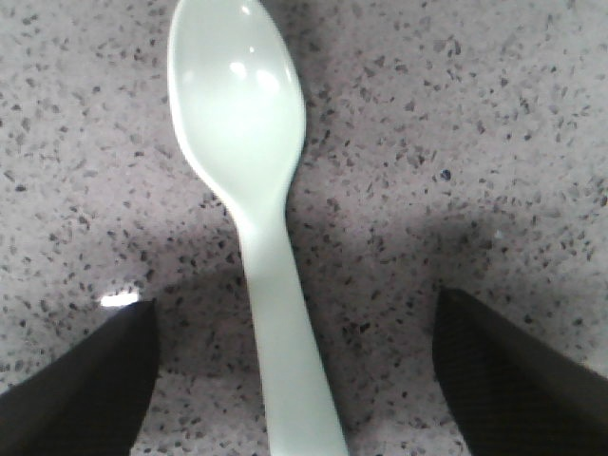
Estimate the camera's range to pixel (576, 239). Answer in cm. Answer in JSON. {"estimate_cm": 13.3}
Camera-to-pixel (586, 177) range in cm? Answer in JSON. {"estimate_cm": 13.2}
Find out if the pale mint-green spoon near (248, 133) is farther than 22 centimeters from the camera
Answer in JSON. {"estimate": false}
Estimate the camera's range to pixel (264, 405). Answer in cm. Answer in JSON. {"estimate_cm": 13.2}
